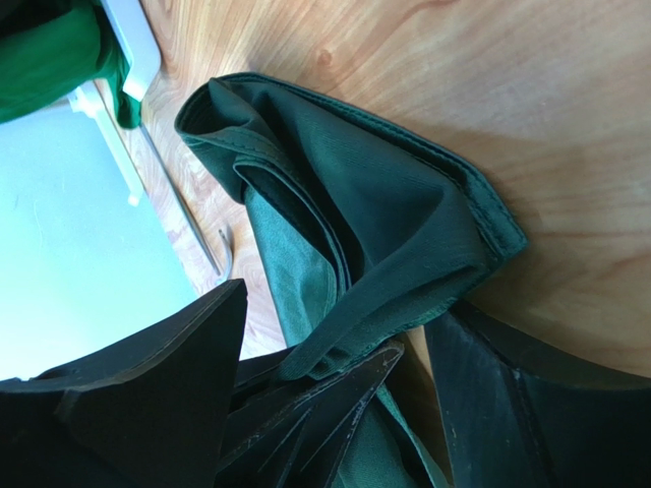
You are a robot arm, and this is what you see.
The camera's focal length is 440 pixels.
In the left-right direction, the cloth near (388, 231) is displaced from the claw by 1.6 centimeters to the right.
